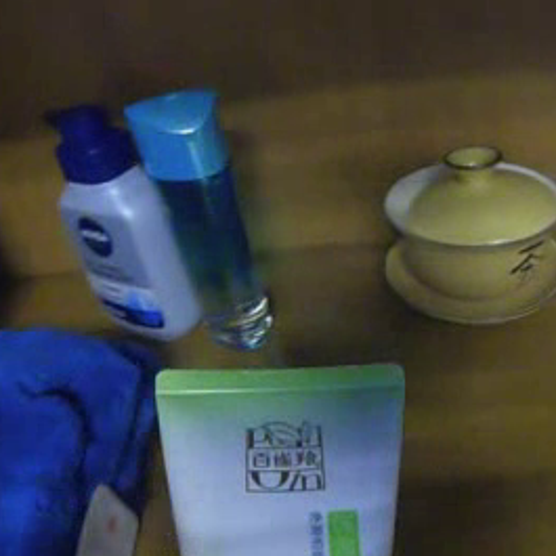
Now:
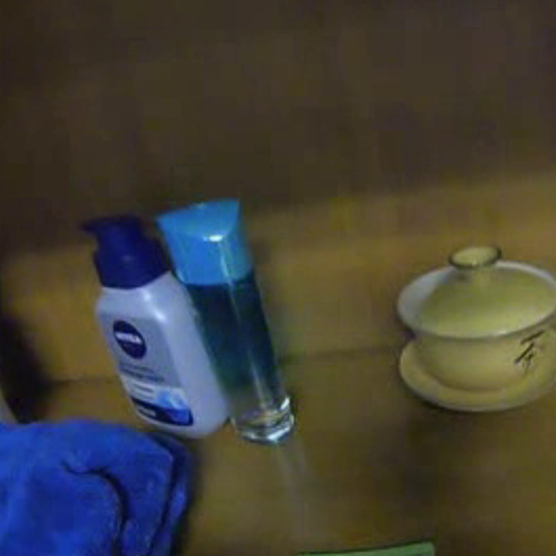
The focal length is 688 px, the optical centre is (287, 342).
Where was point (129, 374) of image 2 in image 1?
[95, 272]
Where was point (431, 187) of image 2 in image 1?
[426, 79]
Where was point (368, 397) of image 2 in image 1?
[350, 298]
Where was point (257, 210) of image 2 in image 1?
[234, 98]
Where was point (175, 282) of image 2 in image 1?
[144, 176]
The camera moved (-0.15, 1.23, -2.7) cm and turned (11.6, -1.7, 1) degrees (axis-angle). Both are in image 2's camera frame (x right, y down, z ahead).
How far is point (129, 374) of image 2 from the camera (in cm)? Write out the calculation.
Same point in image 1: (95, 272)
Lens distortion: too large to triangulate
Estimated depth ~ 40.0 cm
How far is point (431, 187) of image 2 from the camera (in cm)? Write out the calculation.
Same point in image 1: (426, 79)
Lens distortion: too large to triangulate
Estimated depth ~ 39.2 cm
